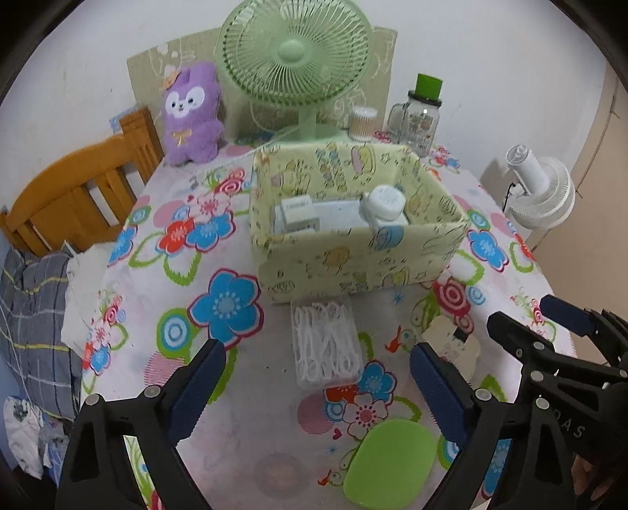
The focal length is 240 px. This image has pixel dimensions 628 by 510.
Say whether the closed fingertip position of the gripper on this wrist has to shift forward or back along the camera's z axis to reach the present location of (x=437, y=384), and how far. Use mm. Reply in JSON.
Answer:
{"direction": "back", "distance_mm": 51}

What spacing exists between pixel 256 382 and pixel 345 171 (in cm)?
26.3

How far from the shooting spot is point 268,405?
0.622ft

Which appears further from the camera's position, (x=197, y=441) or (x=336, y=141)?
(x=336, y=141)

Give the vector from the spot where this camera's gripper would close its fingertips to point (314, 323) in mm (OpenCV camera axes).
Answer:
(-2, 10, 91)

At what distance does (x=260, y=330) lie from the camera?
0.757 ft

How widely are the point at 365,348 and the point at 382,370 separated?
2.8cm

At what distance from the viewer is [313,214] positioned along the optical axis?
276mm

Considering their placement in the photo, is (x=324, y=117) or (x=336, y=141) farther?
(x=324, y=117)

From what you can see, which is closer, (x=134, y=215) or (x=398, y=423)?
(x=398, y=423)

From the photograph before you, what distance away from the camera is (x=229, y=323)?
0.233 meters

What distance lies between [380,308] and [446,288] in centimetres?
9.4

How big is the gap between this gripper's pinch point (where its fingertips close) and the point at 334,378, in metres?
0.083

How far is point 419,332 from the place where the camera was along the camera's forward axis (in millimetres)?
231

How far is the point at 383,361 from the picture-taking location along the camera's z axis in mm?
216

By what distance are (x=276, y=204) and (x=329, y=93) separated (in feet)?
0.620

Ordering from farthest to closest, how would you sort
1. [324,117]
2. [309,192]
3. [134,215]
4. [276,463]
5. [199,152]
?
[324,117] > [199,152] > [134,215] > [309,192] > [276,463]

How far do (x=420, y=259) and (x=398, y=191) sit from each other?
11.5 centimetres

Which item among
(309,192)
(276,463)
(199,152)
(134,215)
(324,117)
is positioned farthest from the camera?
(324,117)

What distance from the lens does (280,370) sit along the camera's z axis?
209 millimetres

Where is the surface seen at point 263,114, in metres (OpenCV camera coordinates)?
(-0.121, -0.365, 0.454)

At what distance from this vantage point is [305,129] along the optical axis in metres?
0.403

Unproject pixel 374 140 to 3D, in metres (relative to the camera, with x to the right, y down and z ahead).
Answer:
(0.133, -0.309, 0.483)

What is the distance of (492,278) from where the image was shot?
0.273m

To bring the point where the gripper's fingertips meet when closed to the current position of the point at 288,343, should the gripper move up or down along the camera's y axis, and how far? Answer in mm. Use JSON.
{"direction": "down", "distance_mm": 32}

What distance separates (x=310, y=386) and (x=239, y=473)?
109 mm

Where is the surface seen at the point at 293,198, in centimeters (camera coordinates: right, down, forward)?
(-3.0, -9.5, 29.3)
